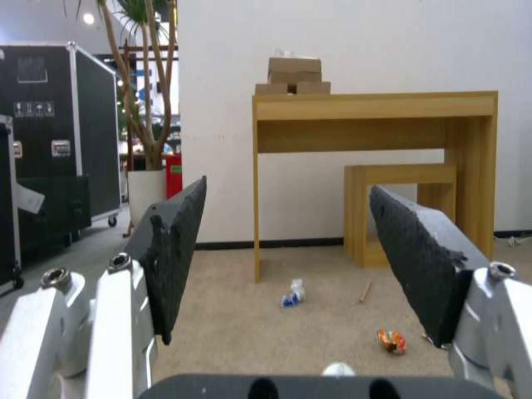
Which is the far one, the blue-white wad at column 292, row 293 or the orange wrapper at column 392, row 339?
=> The blue-white wad
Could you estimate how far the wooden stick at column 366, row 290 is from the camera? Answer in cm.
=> Around 130.8 centimeters
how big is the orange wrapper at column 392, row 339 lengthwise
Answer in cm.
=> Around 9.0 centimeters
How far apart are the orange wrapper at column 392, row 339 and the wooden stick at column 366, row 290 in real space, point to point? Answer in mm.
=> Around 421 millimeters
